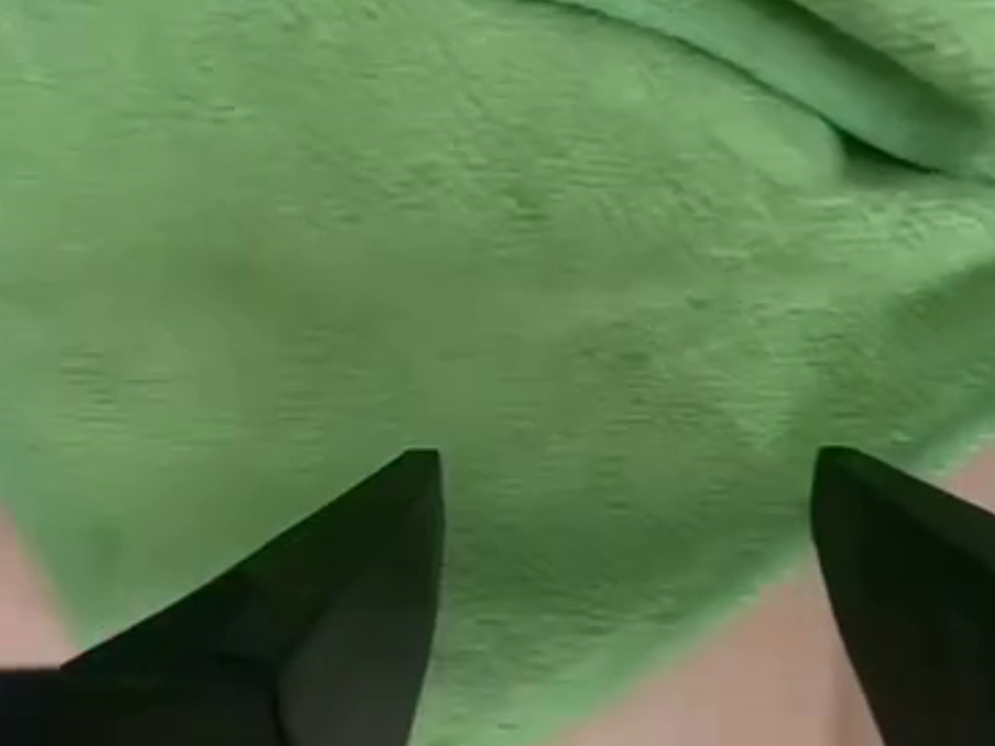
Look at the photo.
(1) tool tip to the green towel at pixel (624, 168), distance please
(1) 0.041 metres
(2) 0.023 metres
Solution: (1)
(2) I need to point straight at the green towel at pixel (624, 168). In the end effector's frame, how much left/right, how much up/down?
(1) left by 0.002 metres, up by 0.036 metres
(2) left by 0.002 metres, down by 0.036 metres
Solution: (1)
